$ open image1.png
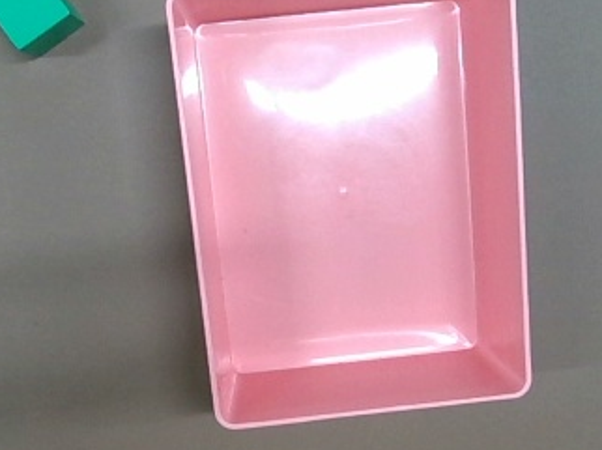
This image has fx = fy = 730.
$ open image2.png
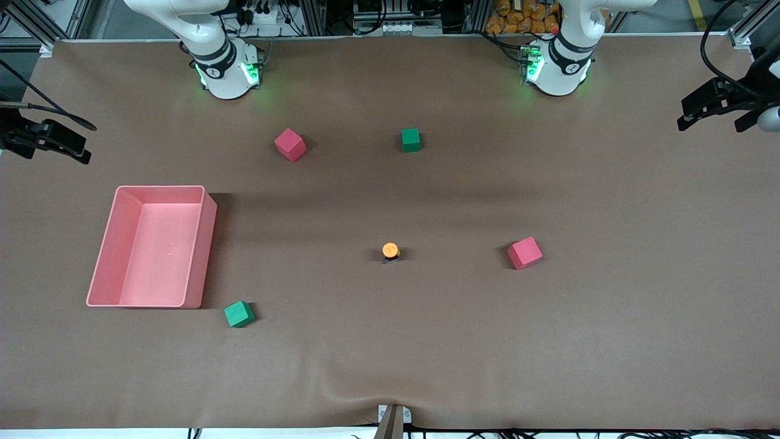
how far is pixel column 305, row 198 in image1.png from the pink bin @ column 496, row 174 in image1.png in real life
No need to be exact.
~16 cm
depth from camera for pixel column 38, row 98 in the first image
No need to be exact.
~60 cm
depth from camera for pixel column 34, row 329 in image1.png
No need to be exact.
~62 cm
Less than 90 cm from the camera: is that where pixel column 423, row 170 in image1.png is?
yes
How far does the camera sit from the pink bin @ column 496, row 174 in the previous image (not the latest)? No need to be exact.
~57 cm
